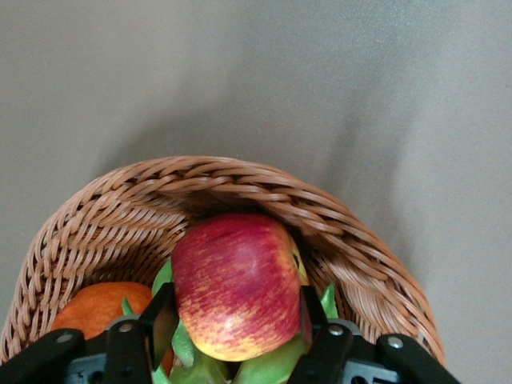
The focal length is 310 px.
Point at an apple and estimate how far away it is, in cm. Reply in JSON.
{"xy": [238, 270], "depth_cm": 13.3}
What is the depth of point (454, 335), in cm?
20.4
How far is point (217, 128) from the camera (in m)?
0.205
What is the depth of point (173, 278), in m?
0.149
